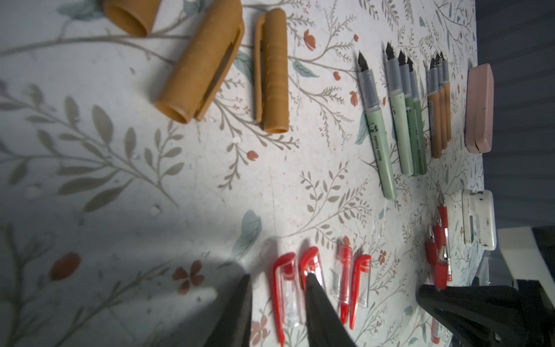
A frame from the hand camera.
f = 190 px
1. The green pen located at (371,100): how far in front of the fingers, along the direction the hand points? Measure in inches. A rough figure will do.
4 inches
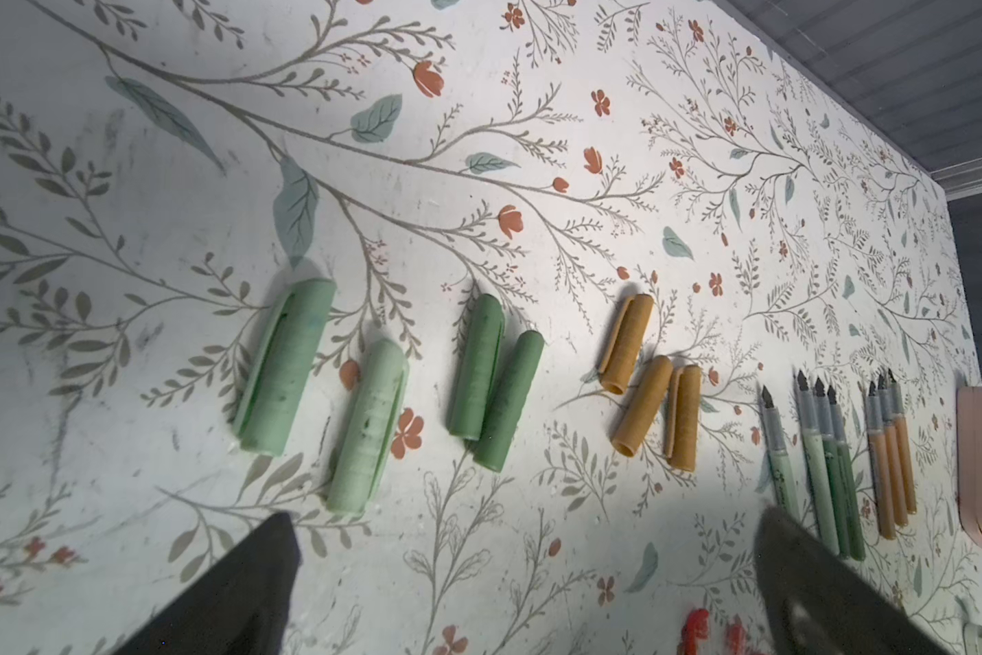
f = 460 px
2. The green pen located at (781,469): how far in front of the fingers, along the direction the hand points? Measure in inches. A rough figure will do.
6 inches
